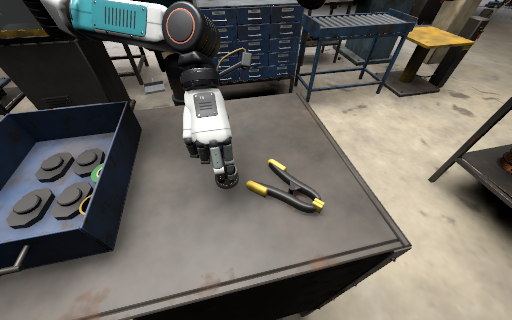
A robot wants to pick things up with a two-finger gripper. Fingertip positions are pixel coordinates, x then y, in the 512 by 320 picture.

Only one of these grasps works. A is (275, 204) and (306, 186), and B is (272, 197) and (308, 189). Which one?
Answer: A

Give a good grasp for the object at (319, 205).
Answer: [[256, 205], [273, 181]]

